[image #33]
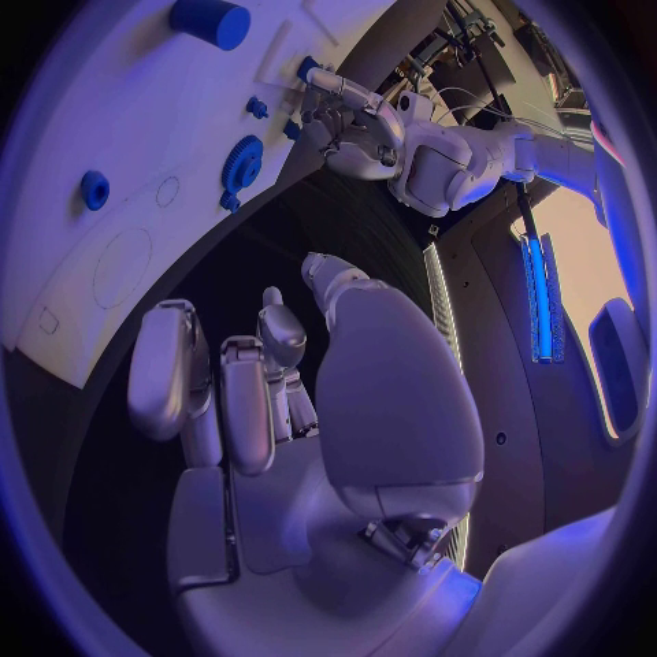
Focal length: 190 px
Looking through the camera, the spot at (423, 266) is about 229.0 cm away.
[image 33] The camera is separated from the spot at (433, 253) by 227.3 cm.
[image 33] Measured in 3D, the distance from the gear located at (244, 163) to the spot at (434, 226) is 284.6 cm.
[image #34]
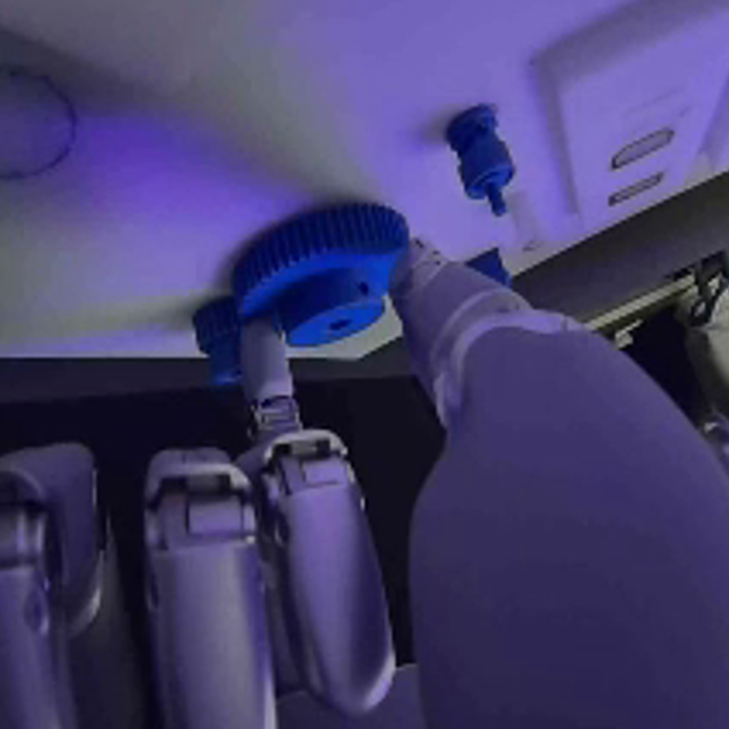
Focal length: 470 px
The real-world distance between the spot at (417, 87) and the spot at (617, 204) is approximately 12.9 cm.
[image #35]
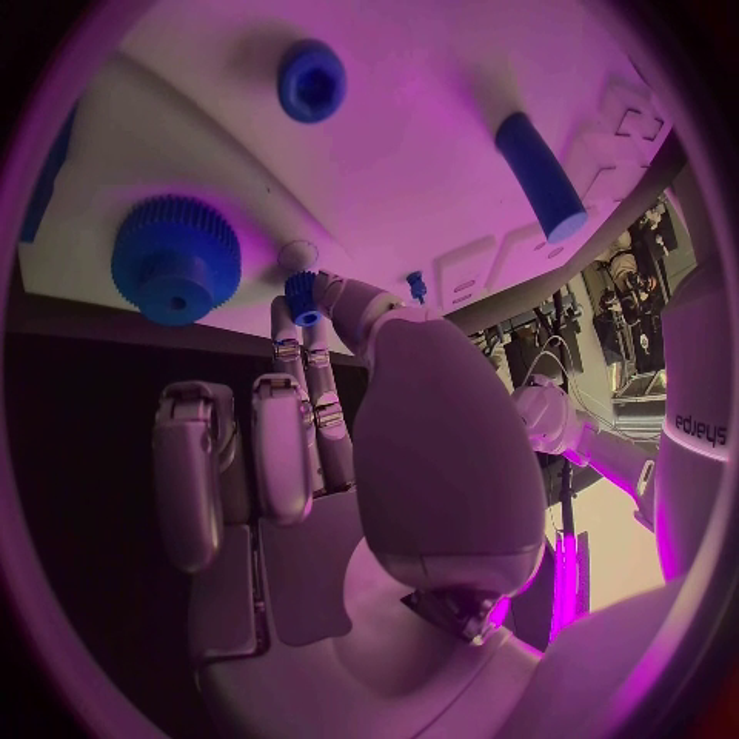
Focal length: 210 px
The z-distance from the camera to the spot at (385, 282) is 16.3 cm.
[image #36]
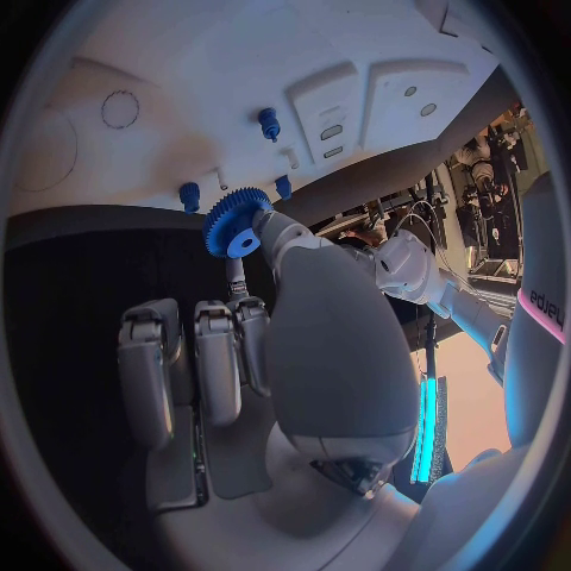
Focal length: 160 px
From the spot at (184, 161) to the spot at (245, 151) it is 5.7 cm.
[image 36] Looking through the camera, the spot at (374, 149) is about 17.2 cm away.
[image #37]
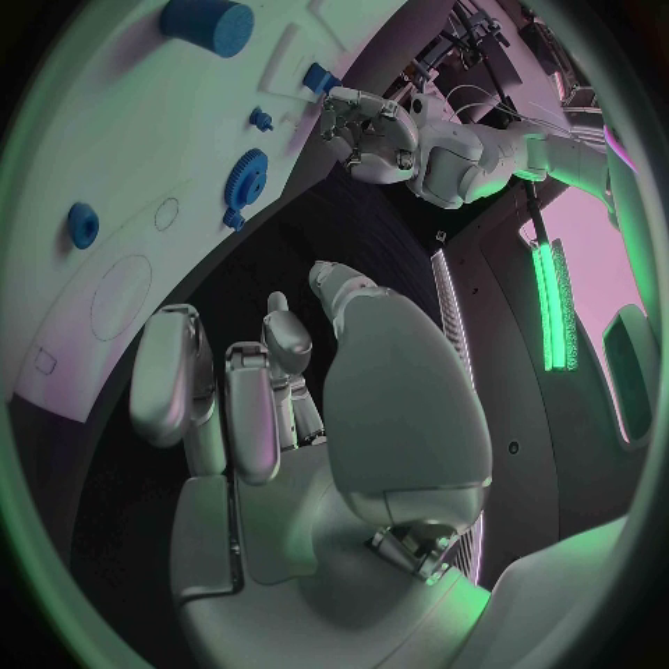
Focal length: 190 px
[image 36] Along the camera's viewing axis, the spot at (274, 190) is 23.4 cm out.
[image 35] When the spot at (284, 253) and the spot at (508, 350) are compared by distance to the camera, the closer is the spot at (284, 253).
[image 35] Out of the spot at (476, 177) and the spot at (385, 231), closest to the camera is the spot at (476, 177).
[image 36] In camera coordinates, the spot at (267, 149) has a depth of 14.0 cm.
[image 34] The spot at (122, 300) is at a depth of 13.0 cm.
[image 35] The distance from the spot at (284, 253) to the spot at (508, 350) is 156.0 cm.
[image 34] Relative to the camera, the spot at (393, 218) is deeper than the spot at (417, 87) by 4.5 cm.
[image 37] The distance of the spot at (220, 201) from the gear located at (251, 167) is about 4.4 cm.
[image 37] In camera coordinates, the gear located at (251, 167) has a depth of 15.6 cm.
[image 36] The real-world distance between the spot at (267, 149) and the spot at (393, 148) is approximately 19.7 cm.
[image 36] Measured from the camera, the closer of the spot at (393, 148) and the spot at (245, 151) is the spot at (245, 151).
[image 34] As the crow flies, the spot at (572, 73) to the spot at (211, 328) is 12.6 cm.
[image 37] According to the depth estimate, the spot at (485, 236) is 172.3 cm from the camera.
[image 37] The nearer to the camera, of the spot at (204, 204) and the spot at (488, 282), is the spot at (204, 204).
